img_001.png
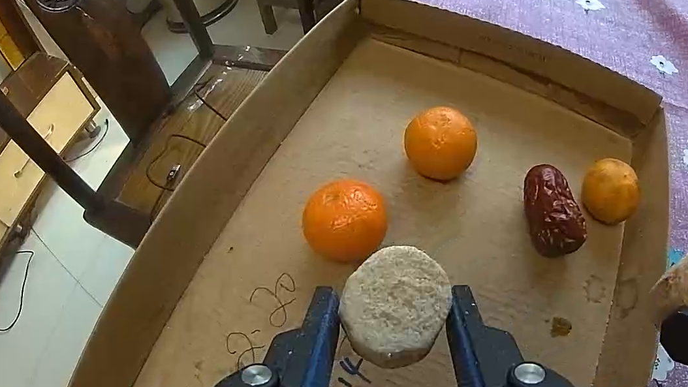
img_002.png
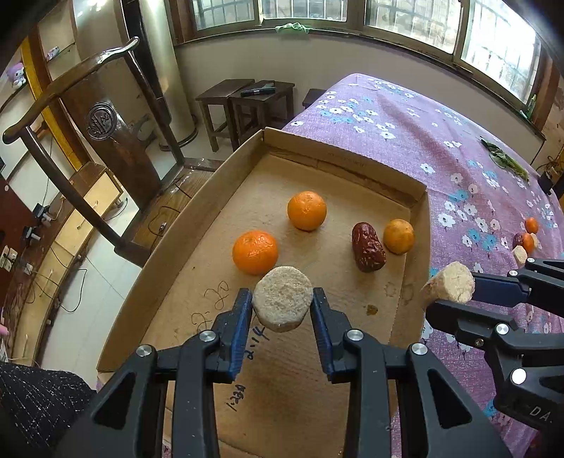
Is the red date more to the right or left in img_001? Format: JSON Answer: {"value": "right"}
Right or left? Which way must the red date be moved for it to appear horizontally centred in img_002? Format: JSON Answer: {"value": "left"}
